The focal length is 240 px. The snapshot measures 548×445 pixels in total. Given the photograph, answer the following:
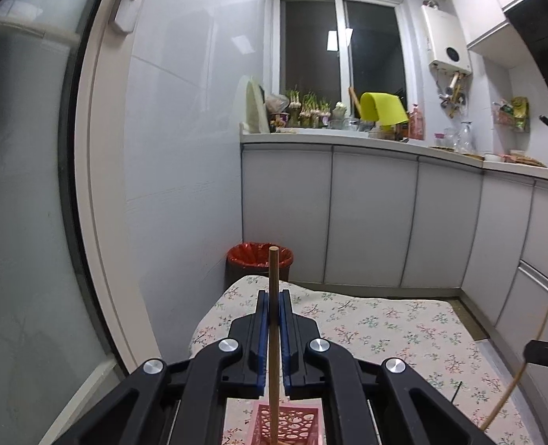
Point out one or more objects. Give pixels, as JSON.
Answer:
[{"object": "wooden chopstick", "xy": [274, 332]}]

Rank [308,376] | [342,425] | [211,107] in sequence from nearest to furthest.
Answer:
[342,425], [308,376], [211,107]

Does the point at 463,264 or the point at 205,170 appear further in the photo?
the point at 463,264

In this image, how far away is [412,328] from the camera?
0.448m

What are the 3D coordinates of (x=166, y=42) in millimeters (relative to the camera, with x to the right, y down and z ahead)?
(-254, -440, 422)

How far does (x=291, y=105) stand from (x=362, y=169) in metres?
0.798

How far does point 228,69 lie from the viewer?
2.636 ft

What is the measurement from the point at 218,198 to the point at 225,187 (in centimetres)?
7.8

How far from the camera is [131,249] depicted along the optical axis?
418 mm

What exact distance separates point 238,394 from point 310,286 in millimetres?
1121

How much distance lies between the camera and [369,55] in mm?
1402

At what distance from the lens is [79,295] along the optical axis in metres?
0.187

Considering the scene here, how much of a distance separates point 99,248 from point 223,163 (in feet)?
2.329

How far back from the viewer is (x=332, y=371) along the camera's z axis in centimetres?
6.3

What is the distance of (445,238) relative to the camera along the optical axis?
3.187 feet

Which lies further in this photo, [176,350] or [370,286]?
[370,286]

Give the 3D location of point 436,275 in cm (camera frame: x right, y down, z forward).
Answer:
(83.7, 25.6, 102.2)

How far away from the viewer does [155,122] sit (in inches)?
18.08
